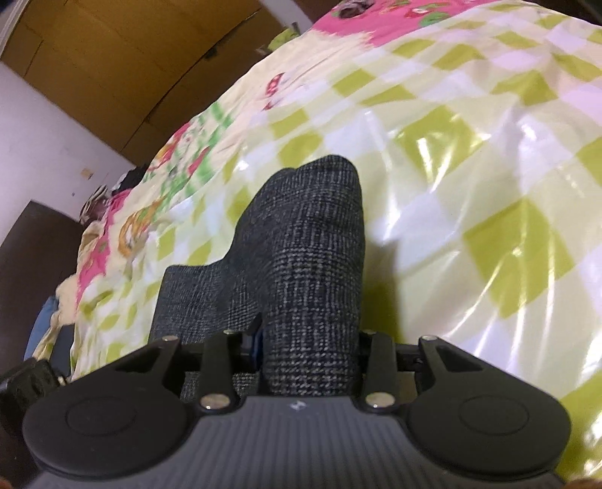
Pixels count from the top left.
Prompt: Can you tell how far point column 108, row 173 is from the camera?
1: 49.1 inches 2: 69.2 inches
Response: 2

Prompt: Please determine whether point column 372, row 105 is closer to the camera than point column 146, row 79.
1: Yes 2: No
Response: 1

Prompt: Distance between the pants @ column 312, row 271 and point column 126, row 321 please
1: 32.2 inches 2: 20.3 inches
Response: 2

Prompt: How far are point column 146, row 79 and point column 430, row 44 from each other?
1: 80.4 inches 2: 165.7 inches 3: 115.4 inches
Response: 1

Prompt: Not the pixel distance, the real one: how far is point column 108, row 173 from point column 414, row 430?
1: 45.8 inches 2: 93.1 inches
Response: 2

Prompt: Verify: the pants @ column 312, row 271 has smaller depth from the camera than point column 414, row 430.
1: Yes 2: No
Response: 2

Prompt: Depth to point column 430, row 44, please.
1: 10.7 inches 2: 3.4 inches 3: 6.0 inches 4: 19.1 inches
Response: 1

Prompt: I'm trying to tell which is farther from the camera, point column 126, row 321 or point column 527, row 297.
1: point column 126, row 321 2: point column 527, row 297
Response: 1

